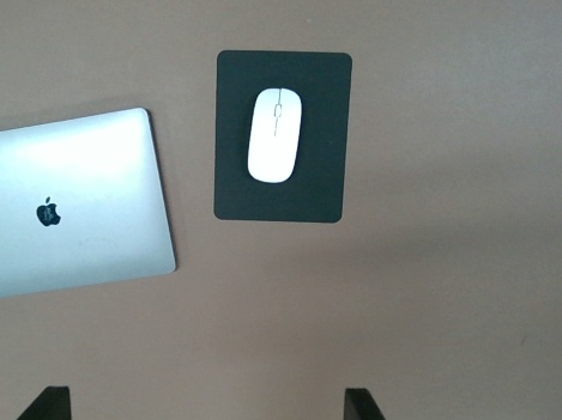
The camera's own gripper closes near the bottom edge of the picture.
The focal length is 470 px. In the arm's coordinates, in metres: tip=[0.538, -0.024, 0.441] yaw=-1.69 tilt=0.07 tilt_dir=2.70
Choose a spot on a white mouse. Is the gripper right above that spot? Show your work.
White mouse: at (276, 121)
Where the gripper would land: (236, 231)
Gap right in the image ≈ 0.050 m
Gap up in the image ≈ 0.136 m
Image right, in the arm's axes = (cos(yaw), sin(yaw)) = (cos(-1.69), sin(-1.69)) = (-0.119, -0.993)
Image up, in the arm's axes = (-sin(yaw), cos(yaw)) = (0.993, -0.119)
Move = gap right × image right + gap up × image up = 0.050 × (-0.119, -0.993) + 0.136 × (0.993, -0.119) = (0.129, -0.066) m
Target = tip + move = (0.538, -0.024) + (0.129, -0.066) = (0.667, -0.090) m
Length of the move = √(0.129² + (-0.066)²) = 0.145 m
Lined up (within 0.02 m)? 0.145 ≥ 0.02, so no
